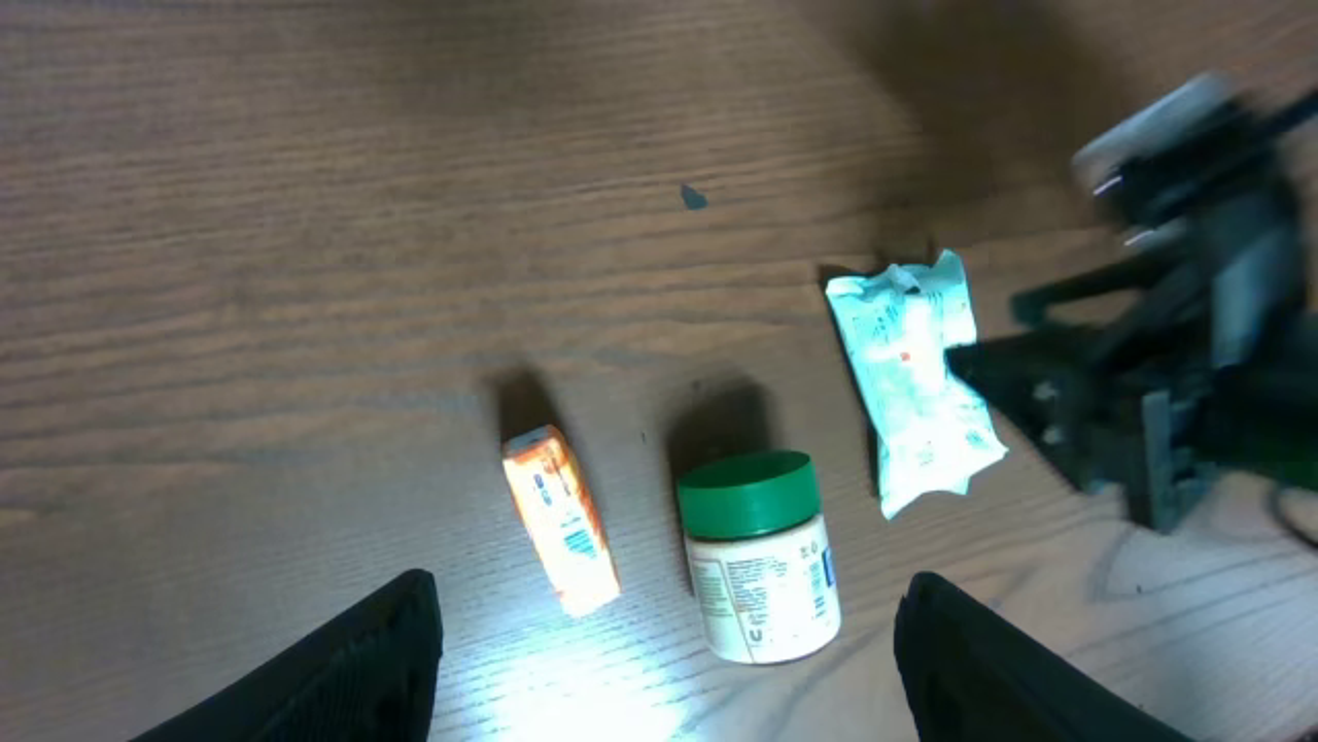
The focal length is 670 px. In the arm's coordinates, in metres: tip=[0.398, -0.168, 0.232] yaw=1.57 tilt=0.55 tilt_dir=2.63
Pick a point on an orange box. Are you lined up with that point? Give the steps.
Orange box: pixel (550, 493)
Spot straight below the gripper: (530, 459)
Gap right in the image ~ 0.009 m
Gap up in the image ~ -0.014 m
Image right, in the arm's axes = (cos(yaw), sin(yaw)) = (cos(1.57), sin(1.57)) = (0.001, 1.000)
Image up, in the arm's axes = (-sin(yaw), cos(yaw)) = (-1.000, 0.001)
Move = gap right * image right + gap up * image up = 0.009 * (0.001, 1.000) + (-0.014) * (-1.000, 0.001) = (0.014, 0.009) m
Goal = tip + move = (0.398, -0.168) + (0.014, 0.009) = (0.412, -0.159) m
Distance to move = sqrt(0.014**2 + 0.009**2) = 0.017 m
Lined up (within 0.02 m)? 0.017 < 0.02, so yes
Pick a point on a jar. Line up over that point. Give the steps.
Jar: pixel (748, 497)
Spot straight below the gripper: (530, 459)
Gap right in the image ~ 0.092 m
Gap up in the image ~ -0.017 m
Image right, in the arm's axes = (cos(yaw), sin(yaw)) = (cos(1.57), sin(1.57)) = (0.001, 1.000)
Image up, in the arm's axes = (-sin(yaw), cos(yaw)) = (-1.000, 0.001)
Move = gap right * image right + gap up * image up = 0.092 * (0.001, 1.000) + (-0.017) * (-1.000, 0.001) = (0.017, 0.092) m
Goal = tip + move = (0.398, -0.168) + (0.017, 0.092) = (0.415, -0.076) m
Distance to move = sqrt(0.017**2 + 0.092**2) = 0.094 m
Lined up before moving (within 0.02 m)? 0.094 >= 0.02, so no
